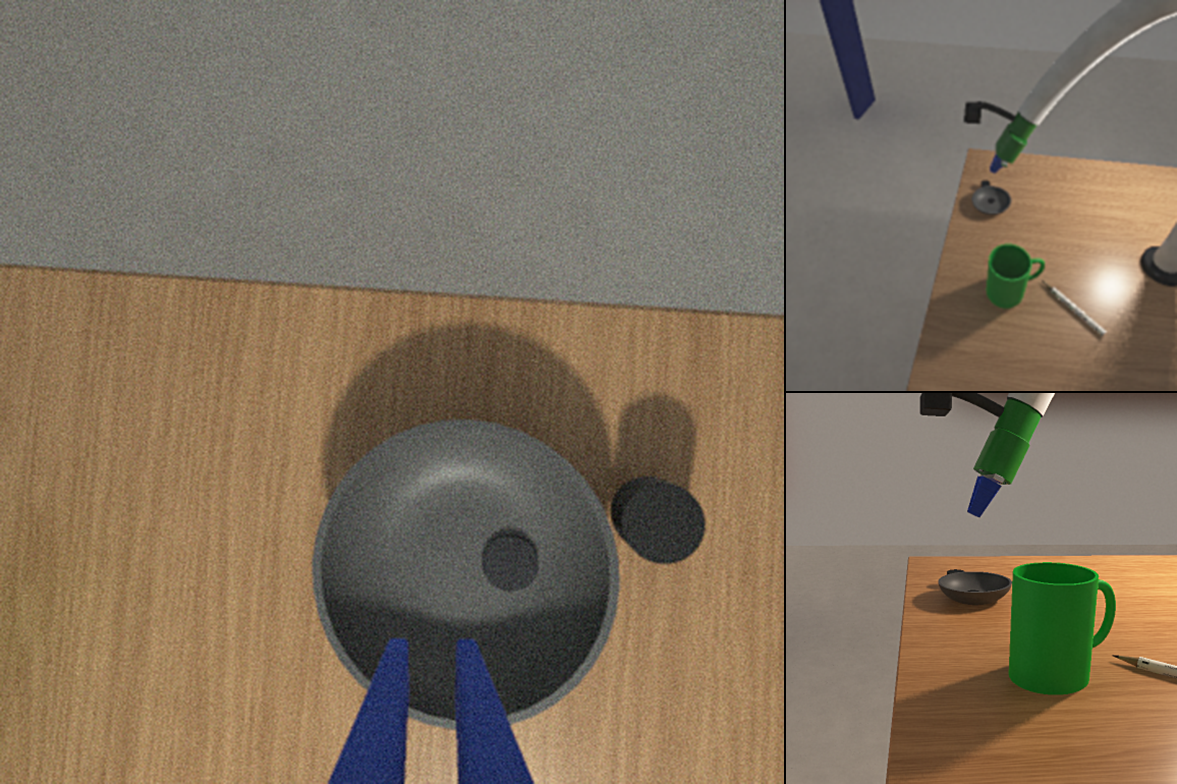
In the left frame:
<question>Going 10 centimeters along the direction the fingers point: short of the cap @ (658,519) still? Answer yes or no.</question>
<answer>No</answer>
<question>How far must I push the gripper forward so the fingertips line up with the coin @ (510,562)? Round it.</question>
<answer>Approx. 9 centimeters</answer>
<question>Still short of the bowl after the jaws advance 4 centimeters straight ahead? Answer yes or no.</question>
<answer>Yes</answer>
<question>How should I move, left or right, to get my gripper in line with the coin @ (510,562)?</question>
<answer>Right</answer>
<question>Lateral offset, tool tip to the cap @ (658,519)? Round it.</question>
<answer>7 centimeters right</answer>
